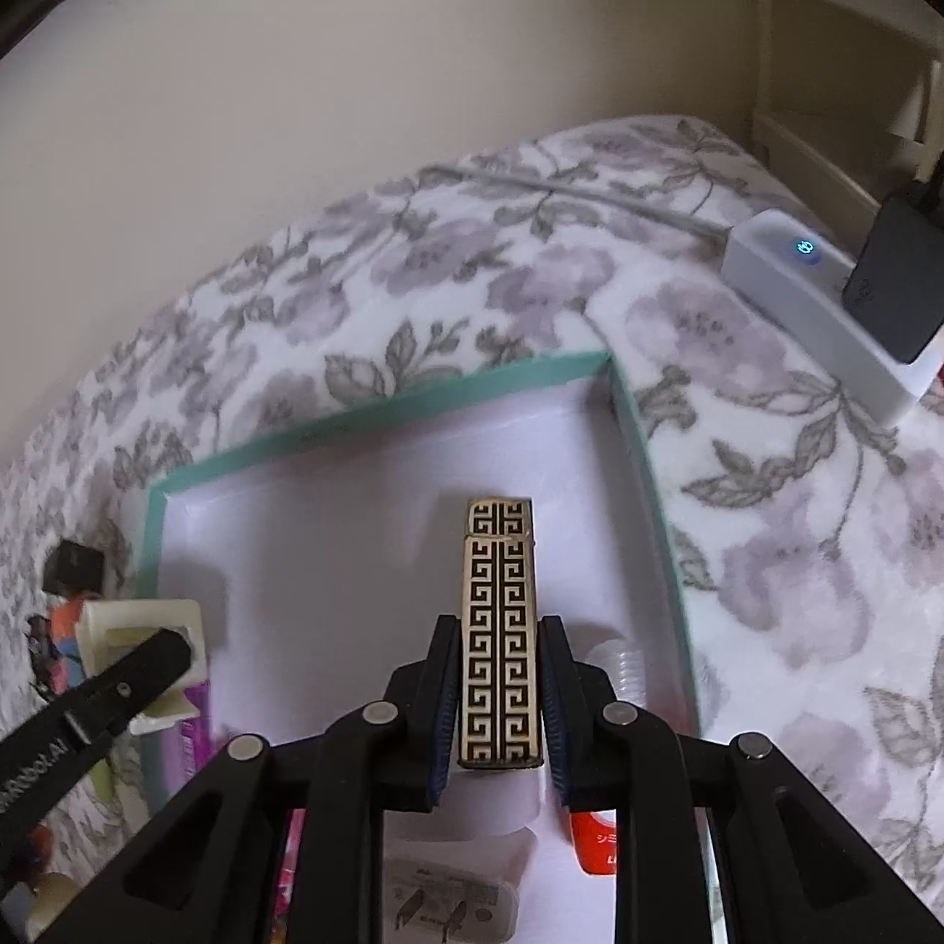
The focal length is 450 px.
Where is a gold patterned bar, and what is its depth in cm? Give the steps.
Position in the image: (499, 608)
Endpoints: (462, 633), (536, 633)
Apparent size = 536 - 462 = 74 px
Real size: about 1.9 cm
Depth = focal length * real size / apparent size = 450 * 1.9 / 74 = 11.6 cm
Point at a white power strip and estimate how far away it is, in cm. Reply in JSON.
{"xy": [777, 263], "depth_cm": 14.5}
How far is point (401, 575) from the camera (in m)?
0.166
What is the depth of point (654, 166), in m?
0.223
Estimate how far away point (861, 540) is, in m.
0.130
